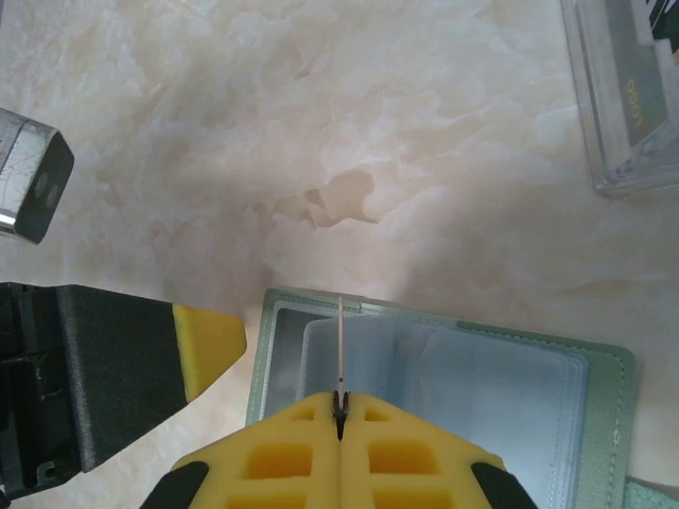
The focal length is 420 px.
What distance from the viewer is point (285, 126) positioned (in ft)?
0.745

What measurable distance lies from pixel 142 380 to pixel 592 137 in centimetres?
17.7

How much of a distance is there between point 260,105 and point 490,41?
12.8 cm

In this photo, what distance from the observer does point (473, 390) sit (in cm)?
15.4

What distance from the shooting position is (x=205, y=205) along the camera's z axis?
0.256 metres

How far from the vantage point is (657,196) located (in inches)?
5.30

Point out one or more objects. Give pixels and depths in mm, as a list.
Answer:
- small sage-green folding card holder (610,424): 134 mm

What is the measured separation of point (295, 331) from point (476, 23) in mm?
161

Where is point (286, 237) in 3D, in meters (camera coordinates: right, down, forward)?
(-0.027, -0.012, 0.218)

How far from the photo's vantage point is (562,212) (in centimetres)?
14.9

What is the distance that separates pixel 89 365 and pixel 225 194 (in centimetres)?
13.7

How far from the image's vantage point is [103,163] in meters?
0.330

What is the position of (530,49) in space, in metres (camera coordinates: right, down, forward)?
(0.075, -0.082, 0.161)

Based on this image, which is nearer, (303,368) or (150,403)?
(150,403)

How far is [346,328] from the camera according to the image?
183 mm

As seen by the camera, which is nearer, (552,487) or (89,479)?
(552,487)

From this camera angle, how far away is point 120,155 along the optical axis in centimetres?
31.8
